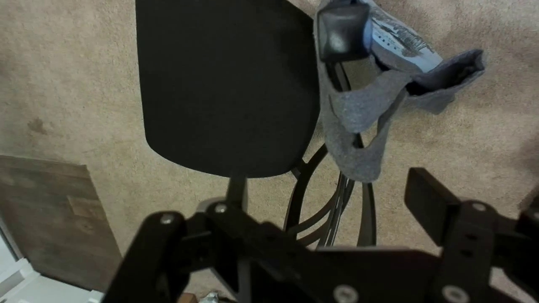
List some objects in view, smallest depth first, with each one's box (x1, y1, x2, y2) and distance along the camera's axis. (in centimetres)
black plastic part: [316, 1, 372, 63]; 14.5 cm
gray fabric garment: [318, 41, 485, 183]; 17.4 cm
black chair: [136, 0, 354, 245]; 65.2 cm

